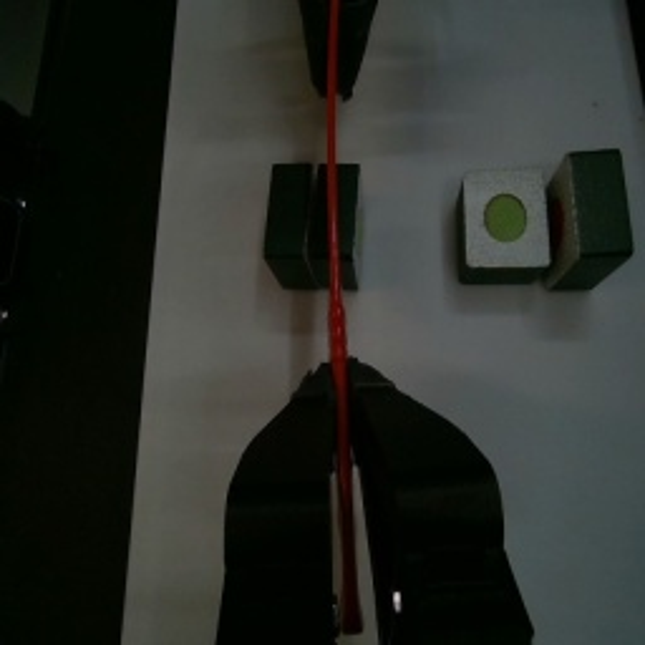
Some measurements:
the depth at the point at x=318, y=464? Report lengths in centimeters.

7.8 cm.

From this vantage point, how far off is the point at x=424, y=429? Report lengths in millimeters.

86 mm.

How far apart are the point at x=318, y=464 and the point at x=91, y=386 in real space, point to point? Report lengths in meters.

0.175 m.

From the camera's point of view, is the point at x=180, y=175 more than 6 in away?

Yes.

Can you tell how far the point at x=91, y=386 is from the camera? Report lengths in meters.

0.205 m.

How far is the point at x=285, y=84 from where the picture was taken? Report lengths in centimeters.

22.2 cm.

